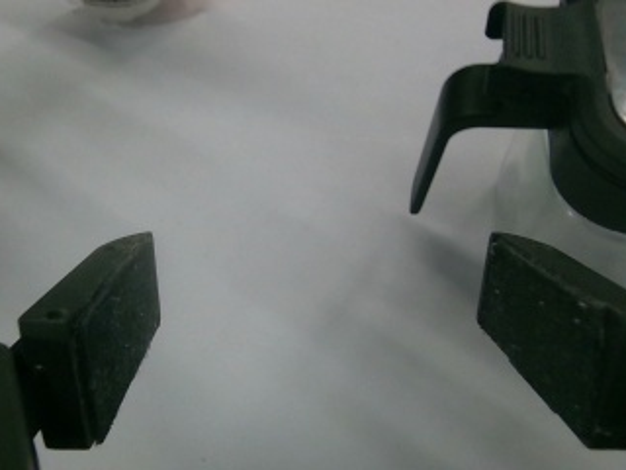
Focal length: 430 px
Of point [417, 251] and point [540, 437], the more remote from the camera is point [417, 251].
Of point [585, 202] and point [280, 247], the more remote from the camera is point [280, 247].
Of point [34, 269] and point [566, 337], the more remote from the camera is point [34, 269].
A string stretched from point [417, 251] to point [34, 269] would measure 7.1 inches.
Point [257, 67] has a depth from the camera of 9.5 inches.
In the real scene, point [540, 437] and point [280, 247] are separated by 4.4 inches, point to point.
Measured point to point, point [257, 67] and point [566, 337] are 8.5 inches apart.
